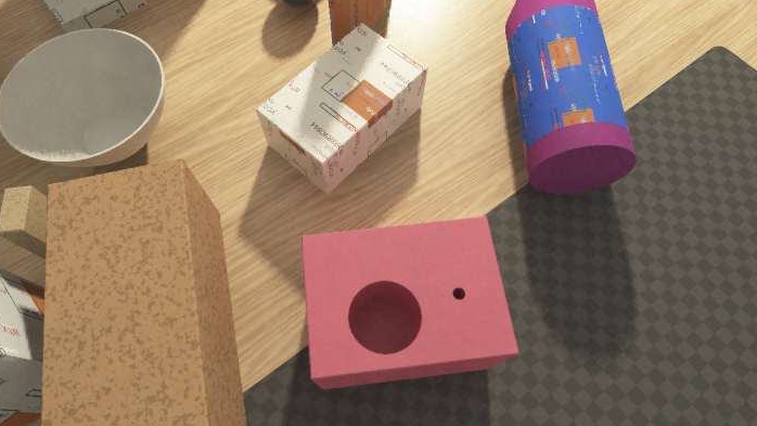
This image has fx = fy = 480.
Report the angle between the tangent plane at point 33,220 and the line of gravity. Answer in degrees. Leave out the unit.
0
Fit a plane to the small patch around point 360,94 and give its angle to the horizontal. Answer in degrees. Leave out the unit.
0
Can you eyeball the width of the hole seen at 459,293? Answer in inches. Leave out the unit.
0.2
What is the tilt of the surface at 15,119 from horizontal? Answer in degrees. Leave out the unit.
67
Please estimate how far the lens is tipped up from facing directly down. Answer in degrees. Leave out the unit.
24
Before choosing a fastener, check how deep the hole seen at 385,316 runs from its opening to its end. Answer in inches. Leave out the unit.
1.3
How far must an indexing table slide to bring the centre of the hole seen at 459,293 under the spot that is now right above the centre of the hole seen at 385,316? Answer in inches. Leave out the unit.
1.4
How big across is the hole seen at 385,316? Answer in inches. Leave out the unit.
1.3
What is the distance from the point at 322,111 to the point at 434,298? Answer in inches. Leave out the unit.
5.4
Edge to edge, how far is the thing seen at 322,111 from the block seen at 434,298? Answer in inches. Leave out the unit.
2.1
